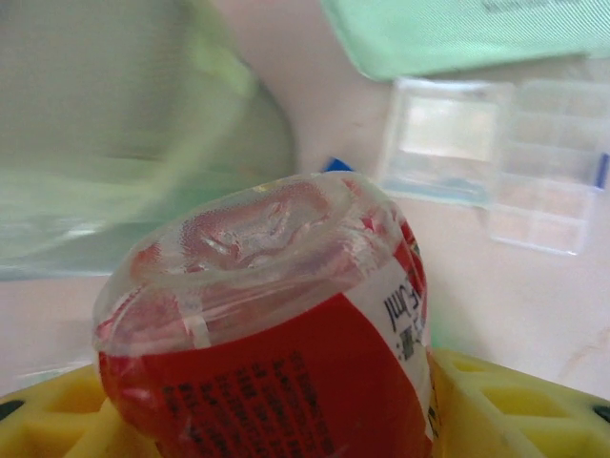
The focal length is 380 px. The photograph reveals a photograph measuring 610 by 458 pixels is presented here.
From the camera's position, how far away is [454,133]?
319 millimetres

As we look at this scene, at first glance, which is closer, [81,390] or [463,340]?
[81,390]

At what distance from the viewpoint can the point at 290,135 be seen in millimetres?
361

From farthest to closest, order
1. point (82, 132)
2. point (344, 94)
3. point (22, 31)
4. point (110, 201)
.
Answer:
point (344, 94) → point (110, 201) → point (82, 132) → point (22, 31)

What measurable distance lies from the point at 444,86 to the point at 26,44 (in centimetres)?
30.4

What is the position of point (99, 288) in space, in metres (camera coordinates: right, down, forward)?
(-0.247, 0.072, 0.451)

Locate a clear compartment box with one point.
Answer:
(496, 162)

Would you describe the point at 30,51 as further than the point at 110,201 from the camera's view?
No

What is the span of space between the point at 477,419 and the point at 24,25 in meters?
0.157

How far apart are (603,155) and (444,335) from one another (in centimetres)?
18.0

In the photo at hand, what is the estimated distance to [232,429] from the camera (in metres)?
0.050

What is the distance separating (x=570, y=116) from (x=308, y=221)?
31.2 cm

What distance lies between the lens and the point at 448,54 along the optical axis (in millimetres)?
294

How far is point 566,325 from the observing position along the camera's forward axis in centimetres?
27.7

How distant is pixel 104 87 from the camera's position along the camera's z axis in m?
0.141

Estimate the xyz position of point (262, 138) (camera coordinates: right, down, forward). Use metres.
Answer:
(-0.032, -0.070, 0.293)

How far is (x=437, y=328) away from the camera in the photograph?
0.310m

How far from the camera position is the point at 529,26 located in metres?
0.254
